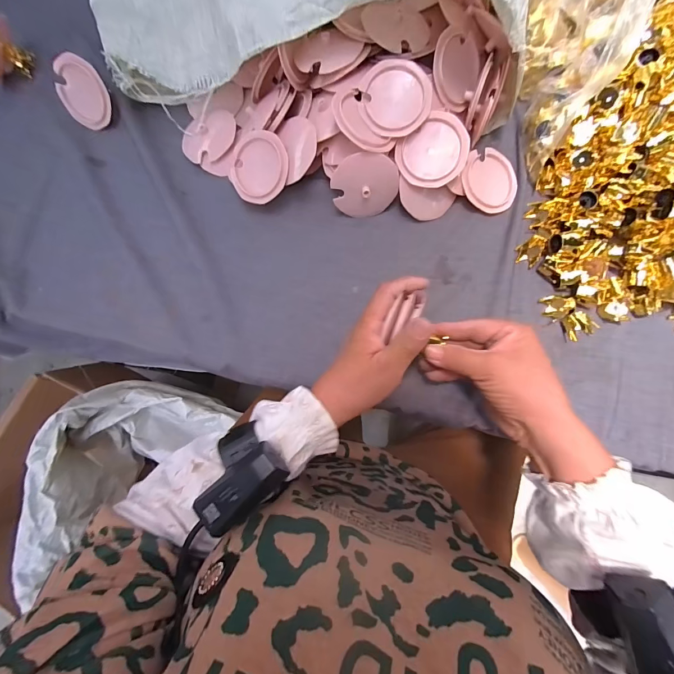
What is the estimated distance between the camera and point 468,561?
0.825ft

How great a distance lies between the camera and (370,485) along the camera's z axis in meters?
0.379

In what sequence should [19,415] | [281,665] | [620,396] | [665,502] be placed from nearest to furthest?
[281,665] → [665,502] → [620,396] → [19,415]

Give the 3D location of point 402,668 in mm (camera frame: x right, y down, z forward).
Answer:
(35, 176, 179)

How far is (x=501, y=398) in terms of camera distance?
27.9 cm

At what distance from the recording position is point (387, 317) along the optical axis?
0.294 metres

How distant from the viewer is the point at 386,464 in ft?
1.541

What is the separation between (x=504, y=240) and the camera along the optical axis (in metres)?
0.394

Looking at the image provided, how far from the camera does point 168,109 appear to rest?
430 millimetres

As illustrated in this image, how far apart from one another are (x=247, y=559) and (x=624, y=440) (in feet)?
1.253

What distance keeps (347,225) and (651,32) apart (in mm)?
389

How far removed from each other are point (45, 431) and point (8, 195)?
348mm

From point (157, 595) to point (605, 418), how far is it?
42.5 centimetres

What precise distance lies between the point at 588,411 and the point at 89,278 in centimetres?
59.7

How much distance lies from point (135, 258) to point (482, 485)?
0.543 meters

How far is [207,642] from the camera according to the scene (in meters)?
0.170

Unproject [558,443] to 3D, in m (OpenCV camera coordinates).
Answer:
(0.167, 0.080, 0.254)

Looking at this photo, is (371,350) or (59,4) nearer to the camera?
(371,350)

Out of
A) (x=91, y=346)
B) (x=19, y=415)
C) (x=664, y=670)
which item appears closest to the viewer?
(x=664, y=670)

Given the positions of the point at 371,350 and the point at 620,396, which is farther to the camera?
the point at 620,396

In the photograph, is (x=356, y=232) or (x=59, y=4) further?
(x=59, y=4)

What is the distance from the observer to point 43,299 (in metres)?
0.417

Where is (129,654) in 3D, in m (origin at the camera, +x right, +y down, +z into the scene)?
(-0.112, 0.171, 0.182)
